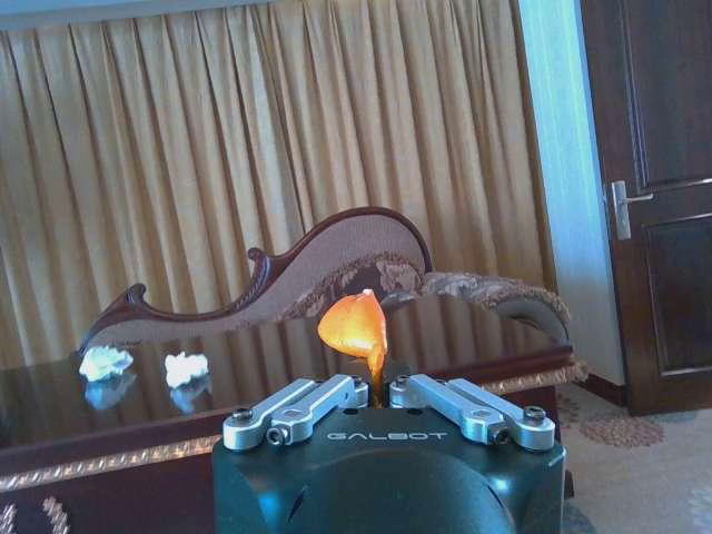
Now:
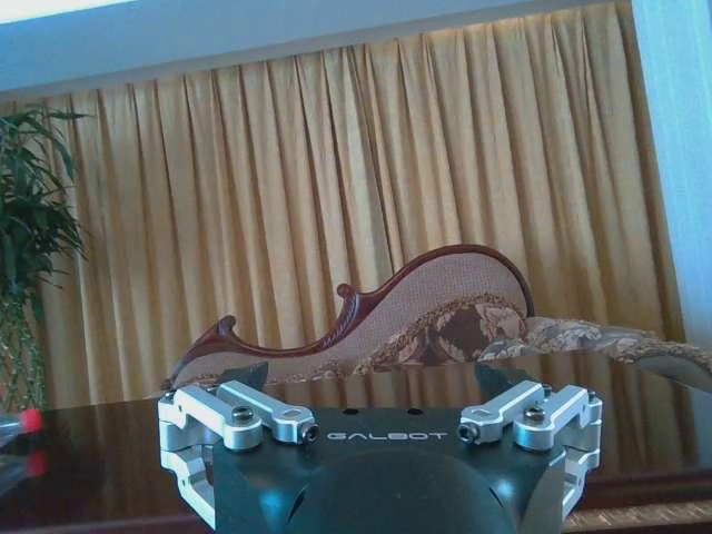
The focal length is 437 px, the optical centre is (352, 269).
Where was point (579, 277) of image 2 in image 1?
[474, 235]
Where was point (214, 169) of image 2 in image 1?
[113, 131]
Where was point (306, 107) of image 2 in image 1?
[210, 67]
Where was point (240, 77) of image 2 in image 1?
[136, 31]
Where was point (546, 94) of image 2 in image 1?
[445, 62]
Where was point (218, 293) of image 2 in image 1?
[126, 261]
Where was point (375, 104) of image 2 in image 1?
[282, 66]
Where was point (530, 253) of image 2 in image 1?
[431, 214]
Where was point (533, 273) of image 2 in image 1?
[434, 232]
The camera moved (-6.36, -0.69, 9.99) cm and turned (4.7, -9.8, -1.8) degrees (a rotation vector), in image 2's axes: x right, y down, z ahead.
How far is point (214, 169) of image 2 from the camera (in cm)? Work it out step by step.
Same point in image 1: (113, 131)
Lens distortion: small
Corrected for the turn = (113, 131) rotated by (-4.7, 9.8, 1.8) degrees = (210, 172)
Parallax in x = 210 - 214 = -4 px, too small to triangulate
Depth by eye ≈ 254.0 cm
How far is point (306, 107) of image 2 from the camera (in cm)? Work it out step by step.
Same point in image 1: (210, 67)
Lens distortion: small
Corrected for the turn = (210, 67) rotated by (-4.7, 9.8, 1.8) degrees = (298, 113)
Parallax in x = 298 - 306 = -8 px, too small to triangulate
Depth by eye ≈ 250.0 cm
